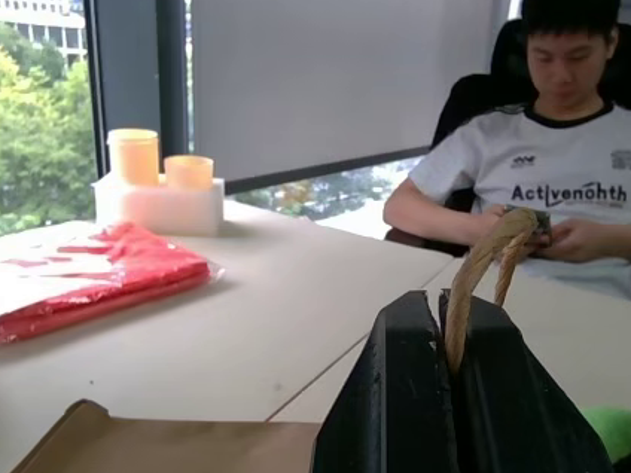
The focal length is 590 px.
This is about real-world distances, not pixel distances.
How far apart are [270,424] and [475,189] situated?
2.726 feet

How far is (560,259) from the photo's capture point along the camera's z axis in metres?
0.94

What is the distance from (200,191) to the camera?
0.74 metres

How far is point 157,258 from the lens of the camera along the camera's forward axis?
0.61 metres

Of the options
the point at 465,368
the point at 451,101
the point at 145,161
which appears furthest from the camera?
the point at 451,101

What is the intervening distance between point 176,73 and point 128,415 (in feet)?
2.56

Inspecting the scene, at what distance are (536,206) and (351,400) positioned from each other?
1.03 meters

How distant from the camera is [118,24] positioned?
1.09 metres

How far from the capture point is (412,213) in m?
1.16

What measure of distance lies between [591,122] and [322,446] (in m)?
1.09

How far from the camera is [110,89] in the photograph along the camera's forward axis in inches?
44.39

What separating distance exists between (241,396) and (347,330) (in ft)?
0.47

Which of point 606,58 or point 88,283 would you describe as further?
point 606,58

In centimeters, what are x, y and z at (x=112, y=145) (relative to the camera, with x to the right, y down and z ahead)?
(-24.5, -11.0, 75.0)

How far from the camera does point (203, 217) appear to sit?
0.74m

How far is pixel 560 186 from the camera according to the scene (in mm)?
998

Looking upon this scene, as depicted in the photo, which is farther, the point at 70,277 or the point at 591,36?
the point at 591,36

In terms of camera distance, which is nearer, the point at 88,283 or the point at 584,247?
the point at 88,283

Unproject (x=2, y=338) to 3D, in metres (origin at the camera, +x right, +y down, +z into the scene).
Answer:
(-0.247, 0.082, 0.483)

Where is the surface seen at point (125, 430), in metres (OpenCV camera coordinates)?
(-0.117, 0.121, 0.369)

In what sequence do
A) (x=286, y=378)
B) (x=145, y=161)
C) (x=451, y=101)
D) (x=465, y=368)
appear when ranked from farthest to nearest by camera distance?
(x=451, y=101) → (x=145, y=161) → (x=286, y=378) → (x=465, y=368)

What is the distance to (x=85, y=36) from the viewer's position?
1.12 metres

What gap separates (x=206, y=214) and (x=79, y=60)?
662 mm
